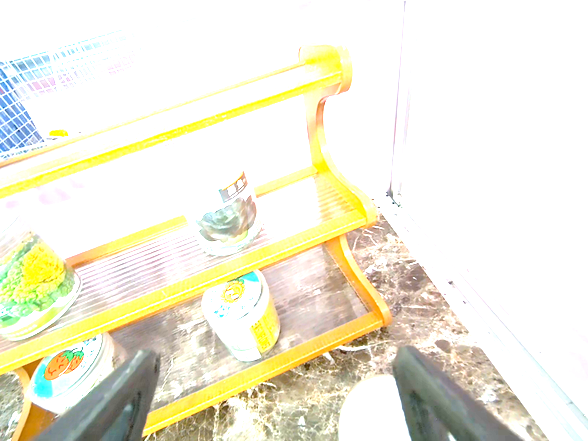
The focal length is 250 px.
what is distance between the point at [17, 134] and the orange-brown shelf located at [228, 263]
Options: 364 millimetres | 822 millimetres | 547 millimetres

364 millimetres

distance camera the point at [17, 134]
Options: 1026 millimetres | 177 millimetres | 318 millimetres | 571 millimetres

318 millimetres

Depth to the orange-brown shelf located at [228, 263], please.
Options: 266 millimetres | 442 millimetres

266 millimetres

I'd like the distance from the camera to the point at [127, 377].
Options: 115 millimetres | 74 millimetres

74 millimetres

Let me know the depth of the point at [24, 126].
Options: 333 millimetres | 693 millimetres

333 millimetres

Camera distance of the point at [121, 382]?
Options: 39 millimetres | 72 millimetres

72 millimetres

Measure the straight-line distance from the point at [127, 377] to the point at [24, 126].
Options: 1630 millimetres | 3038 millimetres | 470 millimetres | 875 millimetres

470 millimetres

